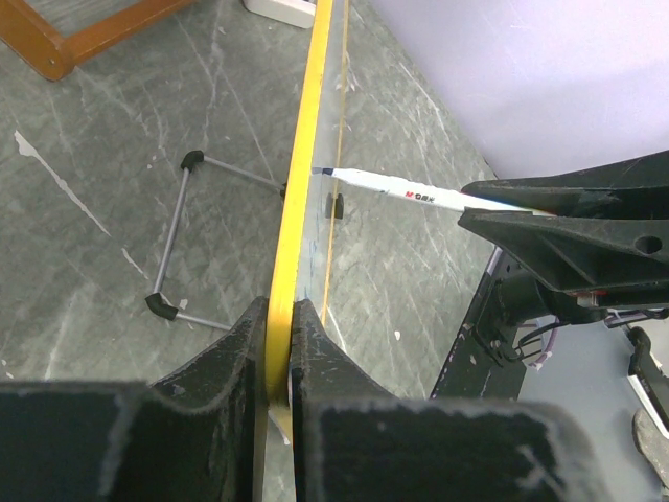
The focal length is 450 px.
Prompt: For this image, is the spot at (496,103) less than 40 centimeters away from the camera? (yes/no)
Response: no

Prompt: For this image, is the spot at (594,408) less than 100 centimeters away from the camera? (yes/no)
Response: yes

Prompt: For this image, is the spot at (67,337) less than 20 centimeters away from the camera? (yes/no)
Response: no

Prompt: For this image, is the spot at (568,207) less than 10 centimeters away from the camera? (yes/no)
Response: no

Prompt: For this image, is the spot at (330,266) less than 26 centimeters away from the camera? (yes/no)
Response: no

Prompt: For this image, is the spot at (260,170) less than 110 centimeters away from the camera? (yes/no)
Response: yes

